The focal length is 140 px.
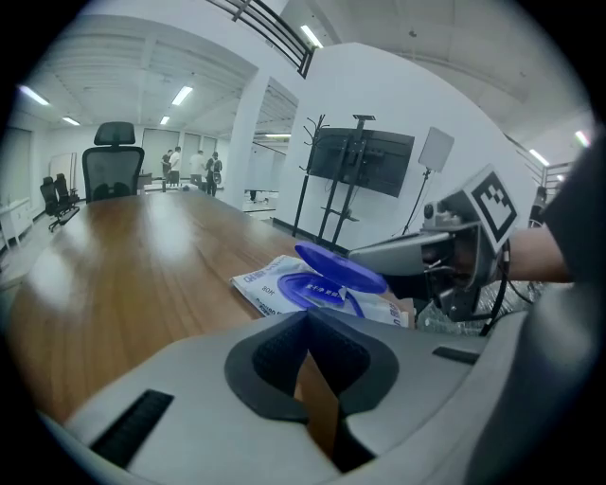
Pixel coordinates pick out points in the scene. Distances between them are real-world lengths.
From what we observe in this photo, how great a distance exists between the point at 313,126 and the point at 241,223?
2310 millimetres

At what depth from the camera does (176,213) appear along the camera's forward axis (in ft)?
1.08

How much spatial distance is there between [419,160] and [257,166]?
2457 mm

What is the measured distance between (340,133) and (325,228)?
131.0cm

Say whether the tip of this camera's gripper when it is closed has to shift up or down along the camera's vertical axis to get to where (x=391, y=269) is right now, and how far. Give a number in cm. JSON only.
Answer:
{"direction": "up", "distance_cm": 2.8}

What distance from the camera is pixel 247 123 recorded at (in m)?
1.46

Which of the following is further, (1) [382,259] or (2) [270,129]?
(2) [270,129]

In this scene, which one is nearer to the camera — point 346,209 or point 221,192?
point 346,209

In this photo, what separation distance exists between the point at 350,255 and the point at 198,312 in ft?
0.56

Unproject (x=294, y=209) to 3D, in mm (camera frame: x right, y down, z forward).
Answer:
(-177, -528, 2368)

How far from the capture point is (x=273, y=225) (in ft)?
8.21

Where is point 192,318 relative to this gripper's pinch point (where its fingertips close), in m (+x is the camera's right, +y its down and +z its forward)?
(-0.119, 0.024, 0.000)

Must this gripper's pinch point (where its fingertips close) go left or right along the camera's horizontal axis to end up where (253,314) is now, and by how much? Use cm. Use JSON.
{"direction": "left", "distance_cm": 6.2}

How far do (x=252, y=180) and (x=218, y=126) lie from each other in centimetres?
333.4

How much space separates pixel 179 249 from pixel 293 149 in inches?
97.56

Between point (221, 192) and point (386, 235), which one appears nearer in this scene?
point (386, 235)

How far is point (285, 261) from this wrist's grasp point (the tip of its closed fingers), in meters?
0.10

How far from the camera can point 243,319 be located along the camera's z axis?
0.13m

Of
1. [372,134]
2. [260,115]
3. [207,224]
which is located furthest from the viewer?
[260,115]

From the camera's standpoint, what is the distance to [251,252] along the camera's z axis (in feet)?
0.82

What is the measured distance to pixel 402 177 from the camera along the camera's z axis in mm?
1208

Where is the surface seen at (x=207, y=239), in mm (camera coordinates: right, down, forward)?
(-192, -4, 253)

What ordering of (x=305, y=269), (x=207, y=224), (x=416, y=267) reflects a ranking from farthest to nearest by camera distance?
(x=207, y=224), (x=305, y=269), (x=416, y=267)

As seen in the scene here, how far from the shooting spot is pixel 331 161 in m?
1.60

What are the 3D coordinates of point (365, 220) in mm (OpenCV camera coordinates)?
(807, -279, 1811)

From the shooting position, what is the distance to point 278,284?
0.16 metres

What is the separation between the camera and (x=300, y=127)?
6.491 feet
